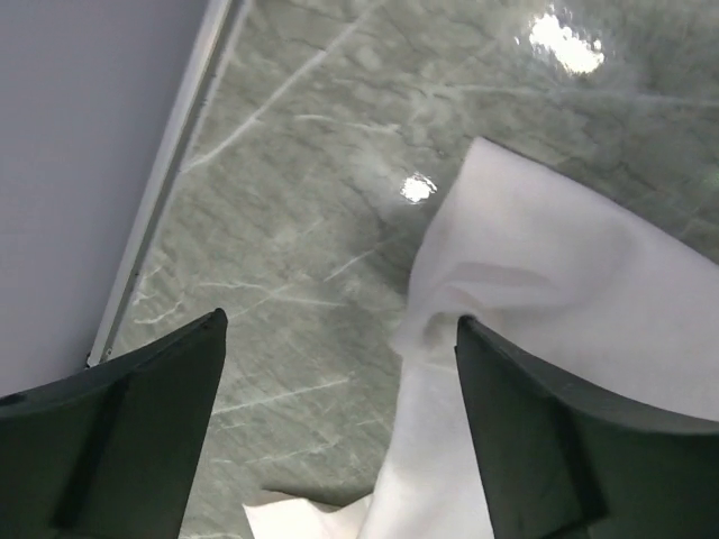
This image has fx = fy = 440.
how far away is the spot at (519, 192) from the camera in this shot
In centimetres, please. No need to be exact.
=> 15 cm.
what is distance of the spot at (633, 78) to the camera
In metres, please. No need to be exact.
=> 0.12 m.
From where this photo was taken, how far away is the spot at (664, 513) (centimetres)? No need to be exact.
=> 5 cm.
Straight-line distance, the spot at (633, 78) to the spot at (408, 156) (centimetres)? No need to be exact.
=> 7 cm.
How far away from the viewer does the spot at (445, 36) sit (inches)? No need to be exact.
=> 6 in.
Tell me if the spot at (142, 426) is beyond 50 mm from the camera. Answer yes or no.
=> Yes.
